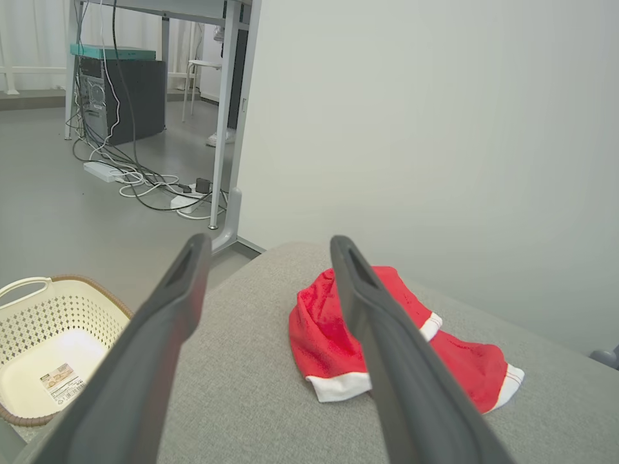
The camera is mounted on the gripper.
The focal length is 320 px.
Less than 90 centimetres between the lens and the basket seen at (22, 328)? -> yes
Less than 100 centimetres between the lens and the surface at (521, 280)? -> yes
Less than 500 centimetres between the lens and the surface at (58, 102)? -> yes
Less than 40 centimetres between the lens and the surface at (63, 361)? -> no
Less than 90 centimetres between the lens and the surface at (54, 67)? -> no
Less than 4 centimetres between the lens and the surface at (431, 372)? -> no
